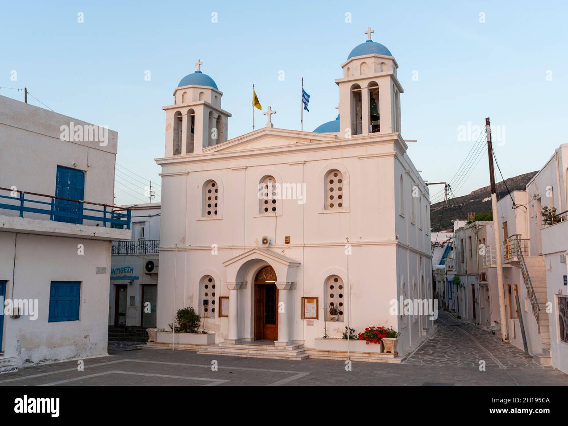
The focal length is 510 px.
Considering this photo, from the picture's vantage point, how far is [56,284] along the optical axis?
15.8 metres

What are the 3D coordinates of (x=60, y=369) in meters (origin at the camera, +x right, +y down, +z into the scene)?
(-6.32, 4.42, 14.34)

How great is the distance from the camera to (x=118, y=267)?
81.5 ft

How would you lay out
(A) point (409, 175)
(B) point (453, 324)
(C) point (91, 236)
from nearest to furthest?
(C) point (91, 236) < (A) point (409, 175) < (B) point (453, 324)

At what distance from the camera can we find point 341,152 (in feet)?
60.2

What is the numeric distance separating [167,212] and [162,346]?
17.7ft

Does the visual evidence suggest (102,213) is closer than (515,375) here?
No

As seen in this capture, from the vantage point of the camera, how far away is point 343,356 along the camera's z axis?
16789mm

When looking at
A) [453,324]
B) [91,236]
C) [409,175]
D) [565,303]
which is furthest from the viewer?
[453,324]

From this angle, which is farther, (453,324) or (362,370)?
(453,324)

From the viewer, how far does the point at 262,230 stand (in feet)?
63.0

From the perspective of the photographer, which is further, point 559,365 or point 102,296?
point 102,296

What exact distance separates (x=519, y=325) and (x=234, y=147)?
1321 centimetres

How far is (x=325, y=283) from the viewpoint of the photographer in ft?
59.1

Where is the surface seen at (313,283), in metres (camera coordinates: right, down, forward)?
(1.07, 2.53, 18.13)

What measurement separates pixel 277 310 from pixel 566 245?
9988 millimetres

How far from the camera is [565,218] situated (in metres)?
15.7

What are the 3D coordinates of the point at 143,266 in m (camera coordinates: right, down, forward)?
(-6.67, 2.57, 24.19)

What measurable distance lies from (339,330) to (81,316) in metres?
8.54

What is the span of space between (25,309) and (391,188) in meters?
12.1

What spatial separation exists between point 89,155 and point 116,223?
2520 millimetres

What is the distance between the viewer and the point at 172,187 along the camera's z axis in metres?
21.2

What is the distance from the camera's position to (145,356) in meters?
17.3
